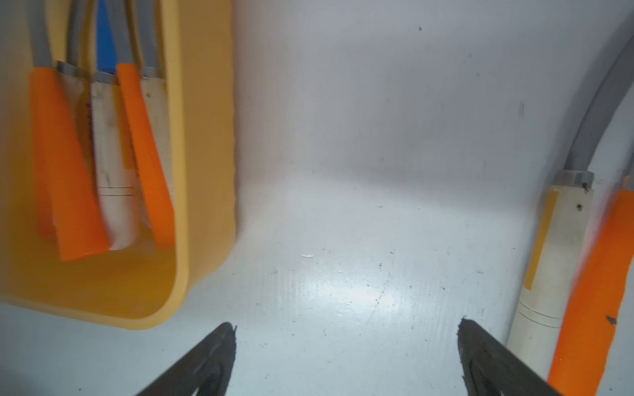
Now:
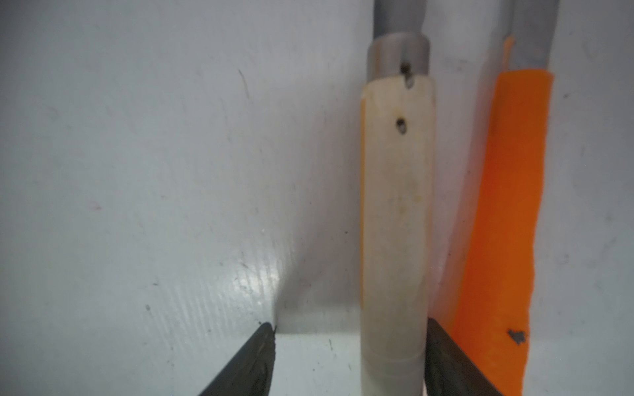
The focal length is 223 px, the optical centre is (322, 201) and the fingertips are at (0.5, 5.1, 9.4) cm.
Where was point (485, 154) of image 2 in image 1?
[605, 226]
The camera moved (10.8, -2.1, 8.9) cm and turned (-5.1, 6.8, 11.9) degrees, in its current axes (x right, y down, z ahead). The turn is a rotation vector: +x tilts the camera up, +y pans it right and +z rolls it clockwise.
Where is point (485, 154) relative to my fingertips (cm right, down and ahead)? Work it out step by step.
Match in image 1: (605, 226)
Lens distortion: small
Without the rotation = (605, 226) rotated by (5.1, -6.8, -11.9) degrees = (543, 155)
Disparity in x = 543 - 485 = 58 px
Pixels from centre = 543 - 322 = 221 px
Depth = (focal length * move right - pixels from centre * move ahead) / disparity = (223 * 10.8 - 221 * 8.9) / 58 = (2408.4 - 1966.9) / 58 = 441.5 / 58 = 7.6 cm
Right of the camera = (x - centre x) * depth / focal length = (485 - 322) * 7.6 / 223 = 5.6 cm
Down from the camera = (y - centre y) * depth / focal length = (154 - 201) * 7.6 / 223 = -1.6 cm
Offset = (right, down, depth) - fingertips = (5.6, -1.6, 7.6) - (0.5, 5.1, 9.4) = (5.1, -6.7, -1.8) cm
Between the fingers? no
